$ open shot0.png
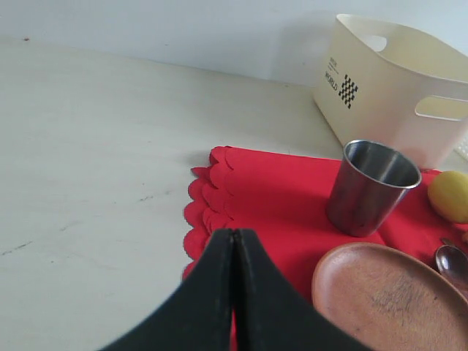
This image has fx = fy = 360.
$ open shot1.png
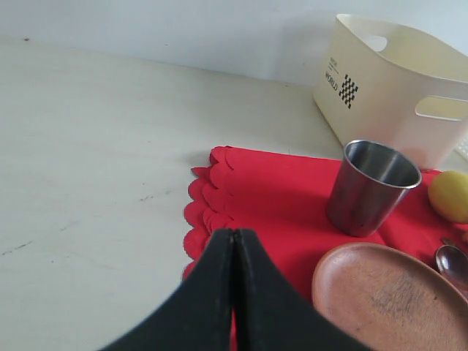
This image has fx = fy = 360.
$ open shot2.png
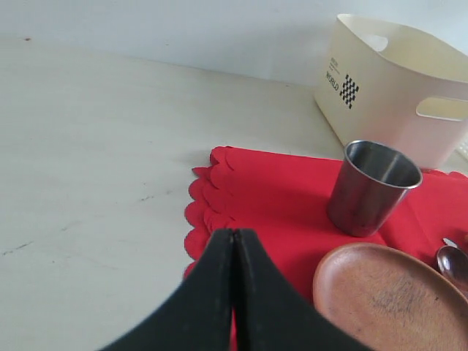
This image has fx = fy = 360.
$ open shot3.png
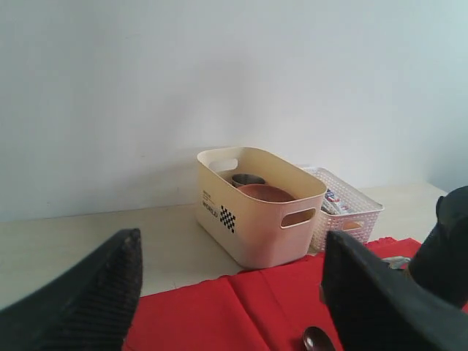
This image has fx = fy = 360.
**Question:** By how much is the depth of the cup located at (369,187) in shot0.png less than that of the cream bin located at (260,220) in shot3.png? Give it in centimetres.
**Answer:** 24

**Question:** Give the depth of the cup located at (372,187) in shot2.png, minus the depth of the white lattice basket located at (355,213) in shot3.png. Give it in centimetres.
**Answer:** -34

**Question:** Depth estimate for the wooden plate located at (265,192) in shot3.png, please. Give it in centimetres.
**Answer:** 69

